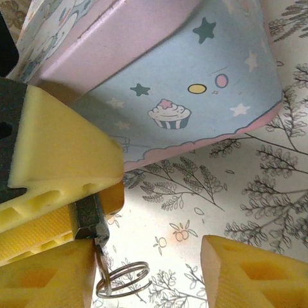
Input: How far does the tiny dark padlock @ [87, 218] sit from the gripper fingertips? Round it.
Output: 1 in.
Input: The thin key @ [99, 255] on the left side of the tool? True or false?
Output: true
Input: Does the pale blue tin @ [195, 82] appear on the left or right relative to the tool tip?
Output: Right, I think.
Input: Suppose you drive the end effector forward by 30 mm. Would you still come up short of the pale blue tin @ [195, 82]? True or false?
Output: false
